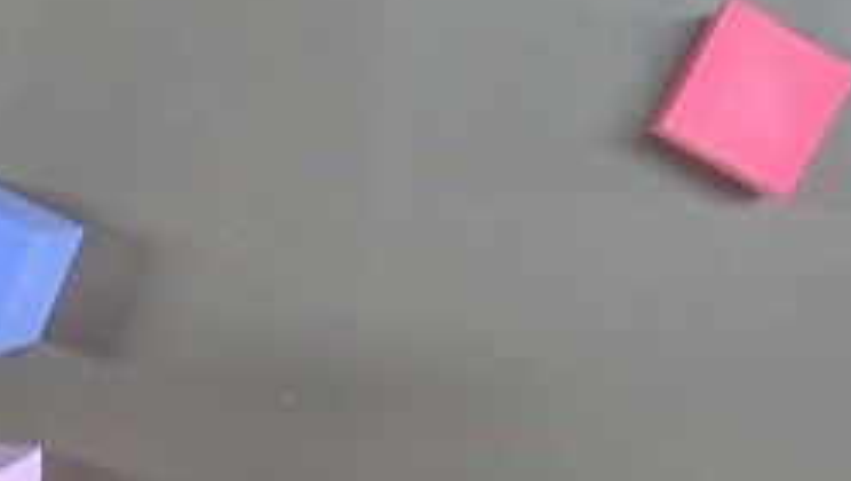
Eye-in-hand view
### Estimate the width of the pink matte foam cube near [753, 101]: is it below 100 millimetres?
yes

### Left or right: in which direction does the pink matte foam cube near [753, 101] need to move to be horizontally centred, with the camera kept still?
left

